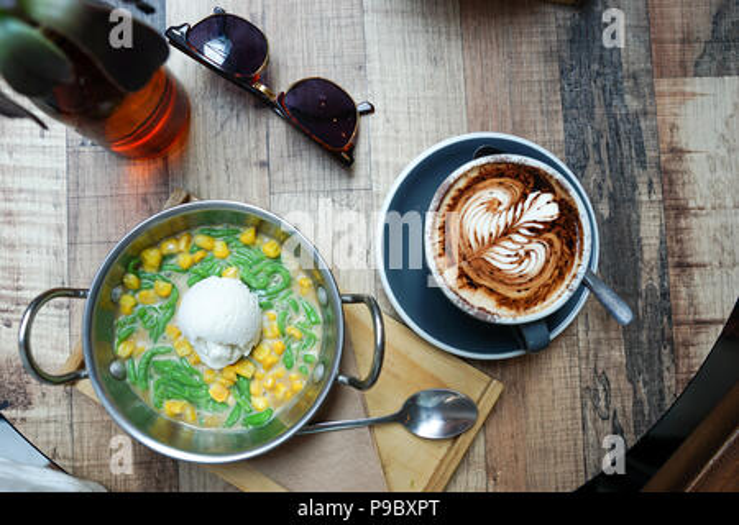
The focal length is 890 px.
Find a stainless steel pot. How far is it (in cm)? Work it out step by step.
Position in the image: (114, 368)
Edges: (18, 342), (383, 338)
Size in pixels = √((383 - 18)² + (342 - 338)²) = 365 px
Real size ≈ 24.4 cm
Distance = focal length · real size / size in pixels = 890 · 24.4 / 365 = 59.5 cm
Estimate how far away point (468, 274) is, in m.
0.570
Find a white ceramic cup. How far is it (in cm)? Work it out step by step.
Position in the image: (575, 278)
Edges: (480, 156), (546, 345)
Size in pixels = √((546 - 480)² + (345 - 156)²) = 200 px
Real size ≈ 12.8 cm
Distance = focal length · real size / size in pixels = 890 · 12.8 / 200 = 57.0 cm
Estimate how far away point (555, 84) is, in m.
0.628
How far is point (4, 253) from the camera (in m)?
0.614
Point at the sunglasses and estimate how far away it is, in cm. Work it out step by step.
Position in the image: (247, 68)
Edges: (186, 23), (355, 136)
Size in pixels = √((355 - 186)² + (136 - 23)²) = 203 px
Real size ≈ 13.9 cm
Distance = focal length · real size / size in pixels = 890 · 13.9 / 203 = 60.9 cm
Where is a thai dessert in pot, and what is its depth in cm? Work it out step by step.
Position in the image: (217, 327)
Edges: (117, 287), (314, 363)
Size in pixels = √((314 - 117)² + (363 - 287)²) = 211 px
Real size ≈ 14.6 cm
Distance = focal length · real size / size in pixels = 890 · 14.6 / 211 = 61.6 cm
